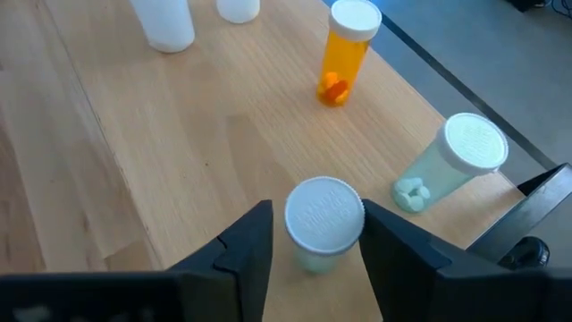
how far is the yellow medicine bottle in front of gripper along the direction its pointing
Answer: about 0.067 metres
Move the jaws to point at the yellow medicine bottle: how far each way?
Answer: right: 0.021 metres; up: 0.074 metres
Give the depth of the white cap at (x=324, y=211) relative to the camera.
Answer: about 0.095 metres
